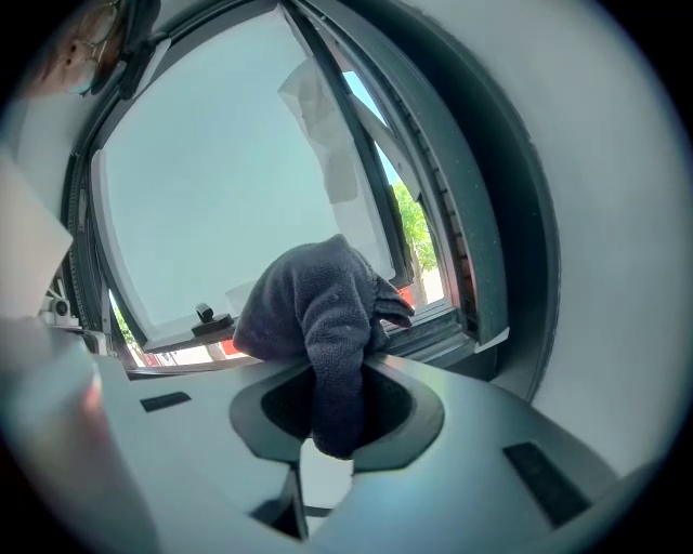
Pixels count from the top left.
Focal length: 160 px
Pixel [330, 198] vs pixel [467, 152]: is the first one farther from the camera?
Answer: yep
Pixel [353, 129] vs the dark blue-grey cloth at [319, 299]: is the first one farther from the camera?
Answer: yep
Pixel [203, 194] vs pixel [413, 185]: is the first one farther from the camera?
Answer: yep
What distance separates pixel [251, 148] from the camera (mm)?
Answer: 234 millimetres
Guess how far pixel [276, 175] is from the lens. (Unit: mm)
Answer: 247 millimetres
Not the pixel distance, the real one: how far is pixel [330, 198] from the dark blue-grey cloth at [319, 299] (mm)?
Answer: 159 millimetres
